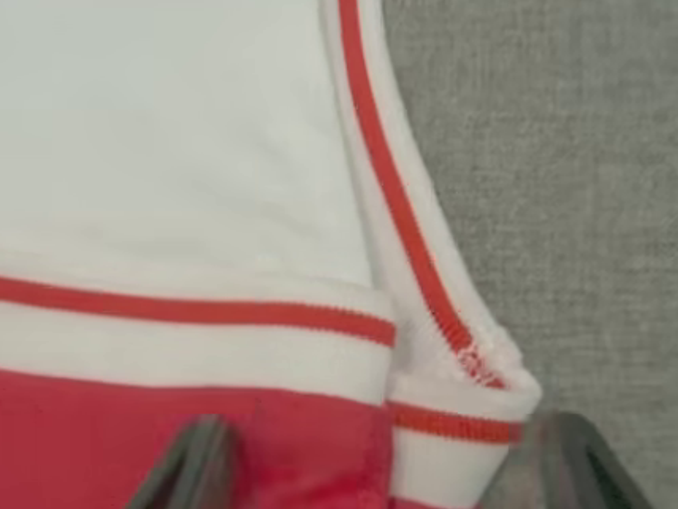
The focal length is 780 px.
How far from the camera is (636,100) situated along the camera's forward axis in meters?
0.134

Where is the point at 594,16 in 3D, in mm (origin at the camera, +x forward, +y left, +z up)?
(141, -44, 40)

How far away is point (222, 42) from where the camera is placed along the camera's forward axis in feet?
0.478

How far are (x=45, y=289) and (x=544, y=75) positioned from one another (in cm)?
9.2

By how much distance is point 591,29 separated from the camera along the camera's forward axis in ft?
0.460

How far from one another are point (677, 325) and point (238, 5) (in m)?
0.094

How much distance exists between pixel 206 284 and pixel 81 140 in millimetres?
38

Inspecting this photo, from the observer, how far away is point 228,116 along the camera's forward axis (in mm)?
140

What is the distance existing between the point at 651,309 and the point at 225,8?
3.57 inches

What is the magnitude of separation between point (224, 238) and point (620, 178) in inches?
2.58

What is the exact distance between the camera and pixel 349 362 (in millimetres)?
116

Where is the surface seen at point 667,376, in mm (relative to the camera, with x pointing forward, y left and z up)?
(117, -50, -19)

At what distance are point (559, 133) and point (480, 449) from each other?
55 millimetres

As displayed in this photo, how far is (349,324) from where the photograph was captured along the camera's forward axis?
0.388ft

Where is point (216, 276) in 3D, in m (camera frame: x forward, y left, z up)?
(0.128, 0.020, -0.004)

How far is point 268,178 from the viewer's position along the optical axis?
0.135m

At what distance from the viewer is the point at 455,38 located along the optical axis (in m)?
0.143

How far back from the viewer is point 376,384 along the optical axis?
0.114m
